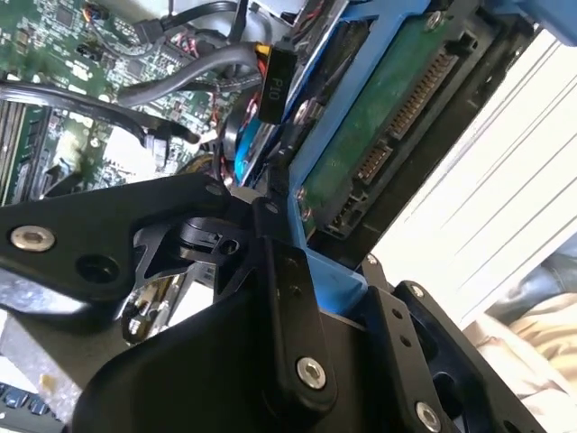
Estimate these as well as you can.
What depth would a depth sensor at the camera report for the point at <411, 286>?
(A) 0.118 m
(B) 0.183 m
A

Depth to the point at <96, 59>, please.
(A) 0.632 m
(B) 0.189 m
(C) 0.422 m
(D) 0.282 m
D

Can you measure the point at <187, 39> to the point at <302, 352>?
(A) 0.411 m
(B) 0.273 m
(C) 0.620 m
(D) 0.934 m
B

